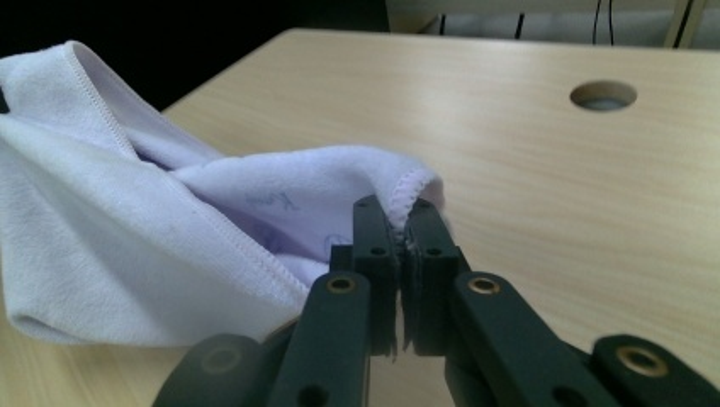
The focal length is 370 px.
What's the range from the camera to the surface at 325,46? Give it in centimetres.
57.5 centimetres
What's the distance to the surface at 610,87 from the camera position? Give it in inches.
12.8 inches
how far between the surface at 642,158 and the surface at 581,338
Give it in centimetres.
14.9 centimetres
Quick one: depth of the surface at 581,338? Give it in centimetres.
19.2 centimetres
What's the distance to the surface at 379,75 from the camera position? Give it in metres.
0.456 metres
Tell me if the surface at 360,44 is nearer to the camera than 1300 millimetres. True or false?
true
